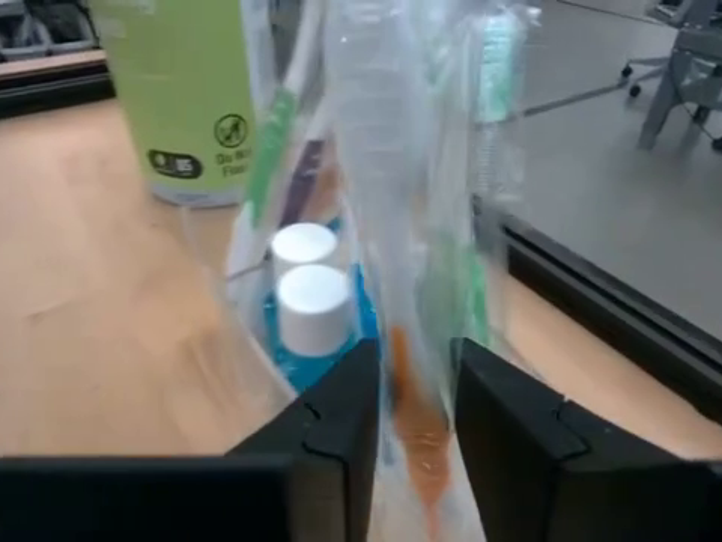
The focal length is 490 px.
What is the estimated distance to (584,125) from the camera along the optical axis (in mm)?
2579

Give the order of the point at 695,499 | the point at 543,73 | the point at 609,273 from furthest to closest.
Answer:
the point at 543,73, the point at 609,273, the point at 695,499

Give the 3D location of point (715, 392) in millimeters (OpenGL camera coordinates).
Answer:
(166, -57, -223)

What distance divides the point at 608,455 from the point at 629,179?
2.419 metres

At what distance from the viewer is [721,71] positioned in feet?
7.078

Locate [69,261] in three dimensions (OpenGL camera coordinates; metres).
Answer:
(-0.184, 0.006, -0.307)

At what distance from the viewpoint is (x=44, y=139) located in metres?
0.438

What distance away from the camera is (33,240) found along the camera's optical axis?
0.323 metres

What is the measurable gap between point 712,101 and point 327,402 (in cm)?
280.5

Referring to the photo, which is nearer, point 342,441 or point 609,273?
point 342,441

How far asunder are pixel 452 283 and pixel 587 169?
2372 millimetres

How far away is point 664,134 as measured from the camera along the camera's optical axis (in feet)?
8.218

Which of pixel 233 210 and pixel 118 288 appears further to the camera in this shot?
pixel 233 210

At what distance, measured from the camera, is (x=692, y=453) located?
0.689 feet

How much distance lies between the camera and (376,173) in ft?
0.362

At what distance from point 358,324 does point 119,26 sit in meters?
0.236

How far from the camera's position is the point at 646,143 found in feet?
7.838
